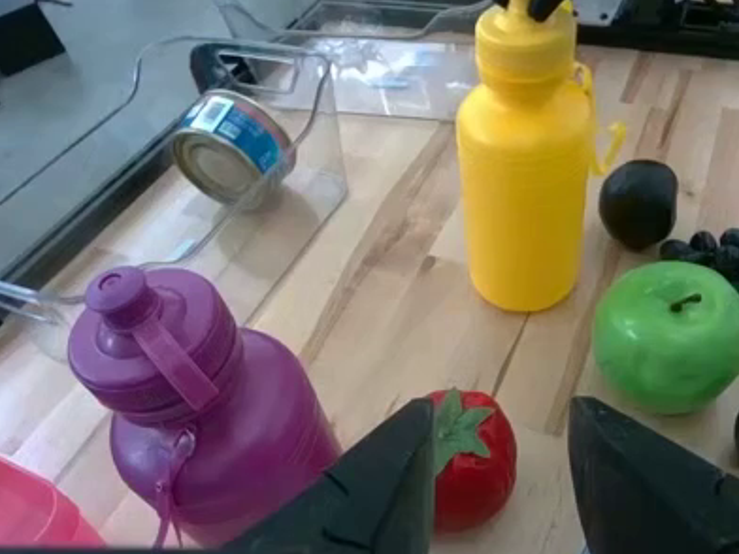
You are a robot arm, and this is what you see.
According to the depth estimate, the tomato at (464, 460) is twenty-seven centimetres from the camera.
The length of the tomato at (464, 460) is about six centimetres.
